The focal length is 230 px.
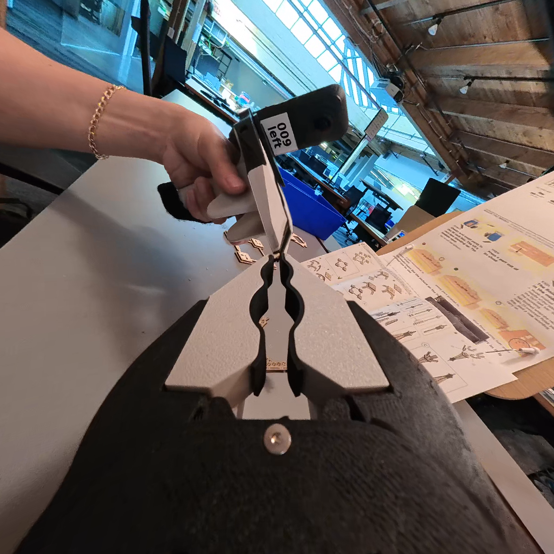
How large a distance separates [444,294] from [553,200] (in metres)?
0.293

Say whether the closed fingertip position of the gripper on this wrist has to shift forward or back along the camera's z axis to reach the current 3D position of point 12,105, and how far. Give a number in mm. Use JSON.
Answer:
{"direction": "forward", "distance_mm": 47}

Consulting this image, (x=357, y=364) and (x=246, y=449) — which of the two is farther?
(x=357, y=364)

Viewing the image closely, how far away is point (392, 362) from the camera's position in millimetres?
70

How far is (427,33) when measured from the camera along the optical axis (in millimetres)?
3718

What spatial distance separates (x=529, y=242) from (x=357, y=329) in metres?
0.543

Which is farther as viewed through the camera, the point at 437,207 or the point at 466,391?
the point at 437,207

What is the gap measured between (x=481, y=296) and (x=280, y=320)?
13.95 inches

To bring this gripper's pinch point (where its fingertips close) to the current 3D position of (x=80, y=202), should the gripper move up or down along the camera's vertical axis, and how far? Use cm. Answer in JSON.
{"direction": "up", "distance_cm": 7.2}

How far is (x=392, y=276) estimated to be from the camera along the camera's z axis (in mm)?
460

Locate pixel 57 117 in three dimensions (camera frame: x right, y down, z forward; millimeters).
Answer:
(-197, -143, 209)

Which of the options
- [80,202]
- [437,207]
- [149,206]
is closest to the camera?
[80,202]

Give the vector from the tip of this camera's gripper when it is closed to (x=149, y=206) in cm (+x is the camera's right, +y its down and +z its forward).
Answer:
(-19.0, -9.0, 19.3)

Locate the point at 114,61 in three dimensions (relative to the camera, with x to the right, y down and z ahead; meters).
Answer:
(-2.832, -3.752, 4.049)

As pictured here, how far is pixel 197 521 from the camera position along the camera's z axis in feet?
0.129

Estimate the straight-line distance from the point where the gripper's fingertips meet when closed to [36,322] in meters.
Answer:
0.171

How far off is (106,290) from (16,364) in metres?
0.079

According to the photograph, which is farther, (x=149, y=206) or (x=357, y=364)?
(x=149, y=206)

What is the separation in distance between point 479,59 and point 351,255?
4969 millimetres

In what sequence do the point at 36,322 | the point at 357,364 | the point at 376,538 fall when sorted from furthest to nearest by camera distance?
the point at 36,322
the point at 357,364
the point at 376,538

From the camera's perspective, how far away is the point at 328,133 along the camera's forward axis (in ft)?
0.762

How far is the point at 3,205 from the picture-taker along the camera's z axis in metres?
0.850

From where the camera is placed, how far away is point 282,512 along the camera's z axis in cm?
4.0

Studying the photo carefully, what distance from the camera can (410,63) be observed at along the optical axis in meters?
4.241

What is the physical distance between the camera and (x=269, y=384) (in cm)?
23.5

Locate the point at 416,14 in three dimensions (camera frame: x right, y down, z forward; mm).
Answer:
(2153, -4055, 3587)

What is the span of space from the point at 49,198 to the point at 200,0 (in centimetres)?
575.2
